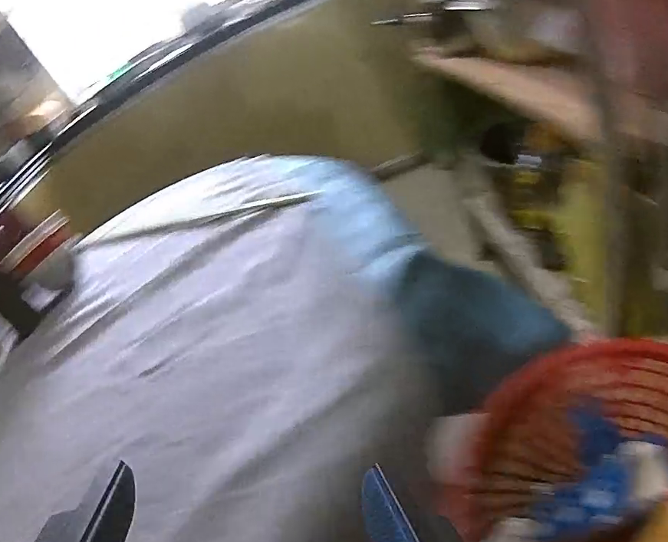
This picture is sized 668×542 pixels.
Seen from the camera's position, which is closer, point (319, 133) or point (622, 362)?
point (622, 362)

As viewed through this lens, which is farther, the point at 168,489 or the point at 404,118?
the point at 404,118

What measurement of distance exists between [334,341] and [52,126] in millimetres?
1985

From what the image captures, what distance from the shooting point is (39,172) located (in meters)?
1.420

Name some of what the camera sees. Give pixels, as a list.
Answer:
- blue-and-white box (597, 494)

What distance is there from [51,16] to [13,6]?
208mm

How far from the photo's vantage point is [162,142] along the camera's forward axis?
1.584 metres

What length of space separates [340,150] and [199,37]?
2.162ft

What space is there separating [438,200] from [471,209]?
1.345ft

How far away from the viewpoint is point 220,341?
409mm

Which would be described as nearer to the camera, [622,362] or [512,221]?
[622,362]

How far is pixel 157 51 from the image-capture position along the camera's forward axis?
1.688m

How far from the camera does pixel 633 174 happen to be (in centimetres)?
42.4

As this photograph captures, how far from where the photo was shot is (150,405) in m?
0.379

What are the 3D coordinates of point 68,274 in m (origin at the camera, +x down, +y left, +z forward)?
(-0.004, 0.418, 0.668)

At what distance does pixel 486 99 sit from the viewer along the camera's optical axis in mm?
1154

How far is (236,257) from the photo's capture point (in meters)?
0.515

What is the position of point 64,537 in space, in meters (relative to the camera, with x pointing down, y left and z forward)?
(0.053, 0.053, 0.072)
